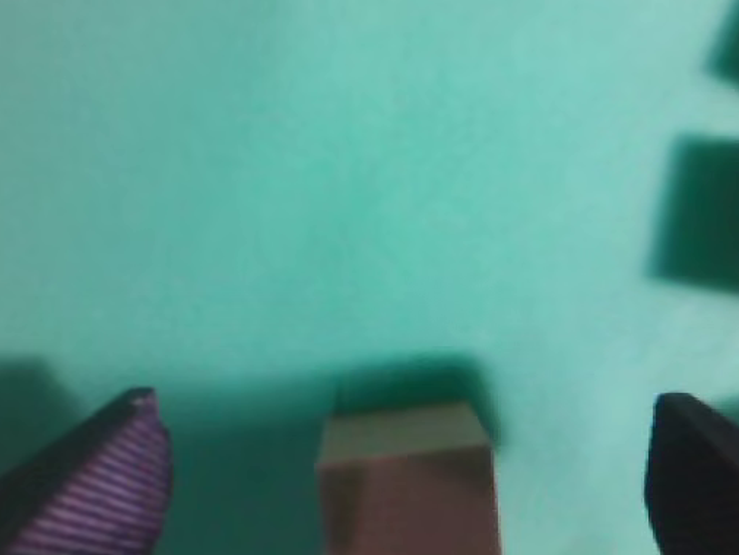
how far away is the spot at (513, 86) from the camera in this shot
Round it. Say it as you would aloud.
fourteen centimetres
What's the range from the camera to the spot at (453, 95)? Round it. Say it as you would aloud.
fourteen centimetres
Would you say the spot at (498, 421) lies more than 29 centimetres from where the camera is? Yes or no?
no
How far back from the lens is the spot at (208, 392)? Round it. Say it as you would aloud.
fifteen centimetres
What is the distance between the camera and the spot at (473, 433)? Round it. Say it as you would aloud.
thirteen centimetres
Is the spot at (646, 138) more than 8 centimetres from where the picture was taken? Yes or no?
yes
